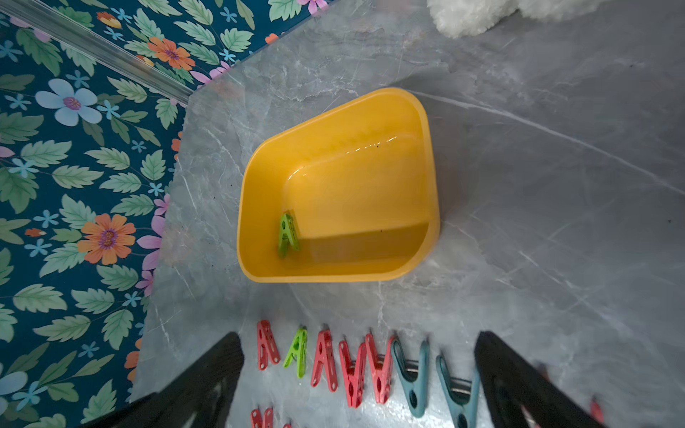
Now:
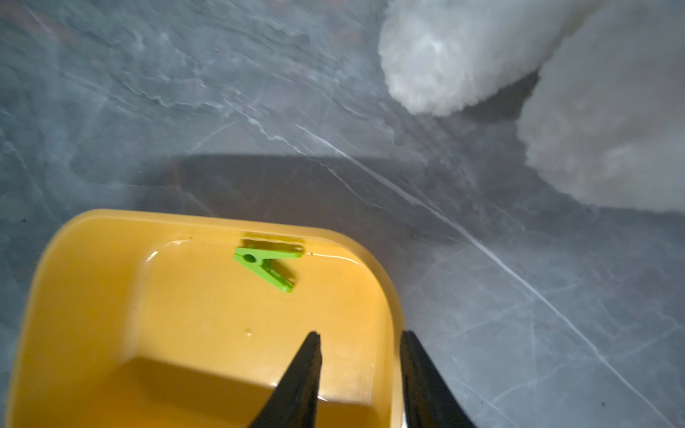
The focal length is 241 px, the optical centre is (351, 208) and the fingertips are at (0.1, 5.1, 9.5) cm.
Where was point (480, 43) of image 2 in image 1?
out of view
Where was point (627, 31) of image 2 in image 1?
out of view
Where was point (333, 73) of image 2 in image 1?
[401, 44]
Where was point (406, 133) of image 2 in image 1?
[457, 62]
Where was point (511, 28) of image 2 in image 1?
out of view
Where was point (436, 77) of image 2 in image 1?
[464, 0]
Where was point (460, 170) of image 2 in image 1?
[503, 73]
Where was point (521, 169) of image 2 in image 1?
[559, 55]
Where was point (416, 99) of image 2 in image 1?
[454, 23]
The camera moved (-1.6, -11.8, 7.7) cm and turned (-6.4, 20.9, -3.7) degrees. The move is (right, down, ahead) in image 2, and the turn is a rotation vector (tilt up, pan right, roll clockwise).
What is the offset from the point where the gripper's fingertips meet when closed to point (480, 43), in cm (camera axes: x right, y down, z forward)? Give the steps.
Same point in image 1: out of view, so can't triangulate
Estimated depth ~ 12.3 cm
Right of the camera ~ 6.6 cm
Down from the camera ~ -7.9 cm
From the fingertips = (right, down, depth) - fingertips = (6.6, -7.9, 12.3) - (0.1, 5.1, 9.5) = (6.5, -13.0, 2.8) cm
Between the fingers? no
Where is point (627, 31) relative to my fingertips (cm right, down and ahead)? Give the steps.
Same point in image 1: out of view, so can't triangulate
Estimated depth ~ 10.6 cm
Right of the camera ~ 12.2 cm
Down from the camera ~ -7.4 cm
From the fingertips = (right, down, depth) - fingertips = (12.2, -7.4, 10.6) - (0.1, 5.1, 9.5) = (12.1, -12.5, 1.1) cm
Between the fingers? no
